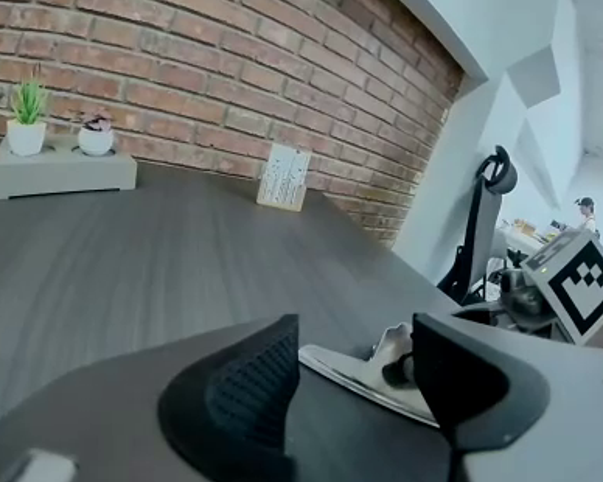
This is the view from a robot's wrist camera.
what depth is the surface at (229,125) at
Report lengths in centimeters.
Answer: Approximately 54.9 centimeters.
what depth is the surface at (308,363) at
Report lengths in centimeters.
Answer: Approximately 21.0 centimeters.
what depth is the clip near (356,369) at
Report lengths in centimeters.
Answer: Approximately 20.6 centimeters.
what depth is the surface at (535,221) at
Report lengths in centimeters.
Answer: Approximately 250.3 centimeters.
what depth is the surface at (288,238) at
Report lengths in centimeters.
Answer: Approximately 41.8 centimeters.
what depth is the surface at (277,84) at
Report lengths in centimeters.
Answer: Approximately 53.1 centimeters.
